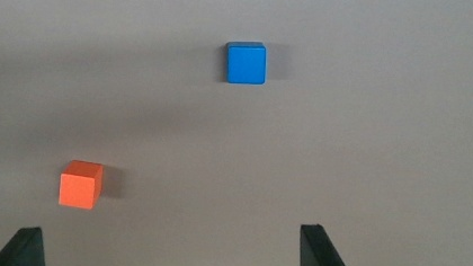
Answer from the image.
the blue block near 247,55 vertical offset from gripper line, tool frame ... up 0.036 metres
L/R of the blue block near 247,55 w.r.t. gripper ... right
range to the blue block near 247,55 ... 0.573 metres
